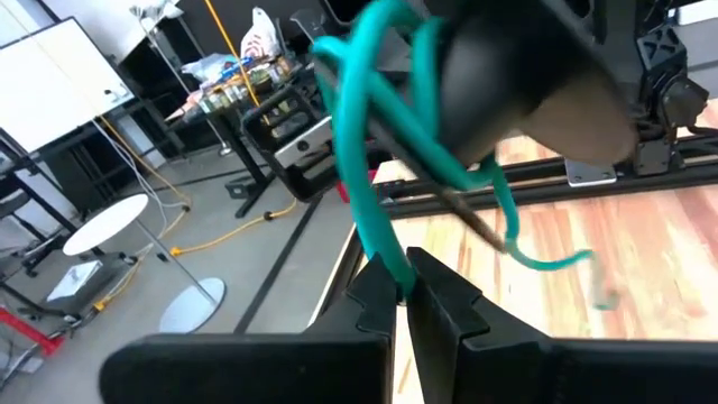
closest between pixel (98, 64) and pixel (674, 119) = pixel (674, 119)
pixel (63, 115) depth (from camera) = 355 cm
more distant: pixel (331, 183) or pixel (430, 363) = pixel (331, 183)
Euclidean pixel (138, 241)–pixel (172, 93) = 188 cm
